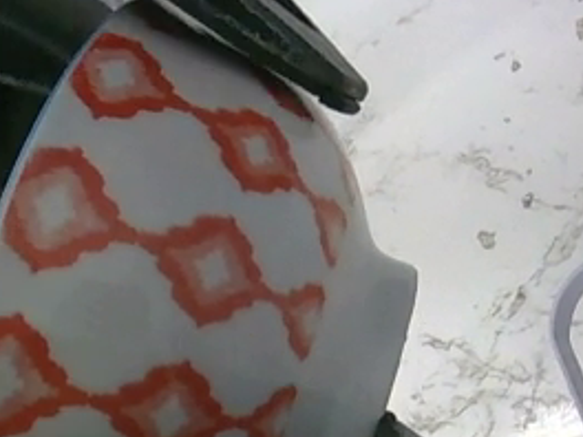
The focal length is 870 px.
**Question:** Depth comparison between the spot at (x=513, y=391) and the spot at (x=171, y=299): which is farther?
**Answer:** the spot at (x=513, y=391)

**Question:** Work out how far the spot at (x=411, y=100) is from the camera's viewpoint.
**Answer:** 48.1 centimeters

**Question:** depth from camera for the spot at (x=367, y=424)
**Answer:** 13.6 centimeters

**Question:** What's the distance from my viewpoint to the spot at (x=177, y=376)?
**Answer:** 11.4 centimeters

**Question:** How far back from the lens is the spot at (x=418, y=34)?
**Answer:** 49.1 centimeters

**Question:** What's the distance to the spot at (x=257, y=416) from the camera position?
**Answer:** 12.0 centimeters

